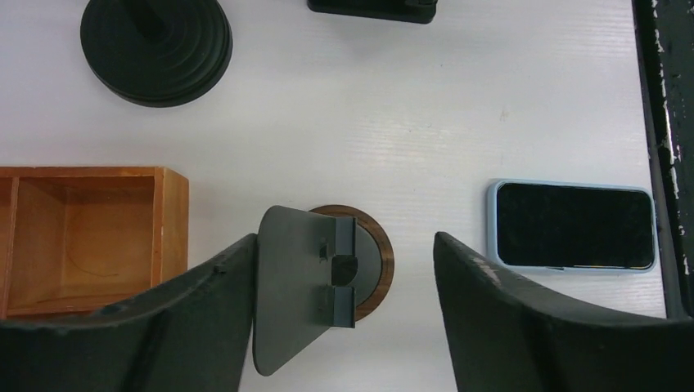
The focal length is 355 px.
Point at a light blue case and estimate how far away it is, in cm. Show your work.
Pixel: (572, 226)
Endpoints: (572, 182), (572, 273)
Span in pixels = 273 - 182 = 91 px
True span ≈ 7.6 cm
Depth = focal length * true span / span in pixels = 355 * 7.6 / 91 = 29.6 cm
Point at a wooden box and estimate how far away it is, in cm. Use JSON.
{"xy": [82, 236], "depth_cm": 26.0}
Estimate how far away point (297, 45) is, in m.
0.30
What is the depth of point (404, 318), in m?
0.28
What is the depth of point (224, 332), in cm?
10.3
